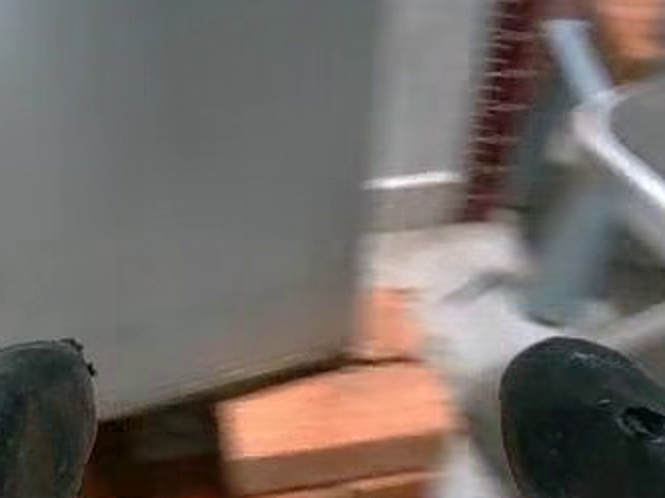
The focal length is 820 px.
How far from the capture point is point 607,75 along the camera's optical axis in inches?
37.21

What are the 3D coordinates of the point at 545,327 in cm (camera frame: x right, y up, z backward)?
(27.7, -10.4, -109.9)

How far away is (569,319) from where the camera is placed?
109.0cm

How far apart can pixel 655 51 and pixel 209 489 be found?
2.137 feet

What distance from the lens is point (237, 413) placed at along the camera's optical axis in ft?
2.423

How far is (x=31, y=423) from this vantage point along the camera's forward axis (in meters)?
0.073

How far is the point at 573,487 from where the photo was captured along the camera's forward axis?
85 millimetres

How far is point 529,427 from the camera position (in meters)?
0.097

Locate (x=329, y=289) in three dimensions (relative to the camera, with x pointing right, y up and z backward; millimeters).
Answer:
(-4, -37, -756)

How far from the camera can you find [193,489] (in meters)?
0.848

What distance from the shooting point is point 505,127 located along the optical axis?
1.160 meters

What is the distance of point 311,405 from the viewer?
75.3 centimetres

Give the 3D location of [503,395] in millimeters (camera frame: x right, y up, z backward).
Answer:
(22, -19, -107)

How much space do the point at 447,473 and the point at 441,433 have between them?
0.588 feet

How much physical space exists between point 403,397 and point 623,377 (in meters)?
0.695
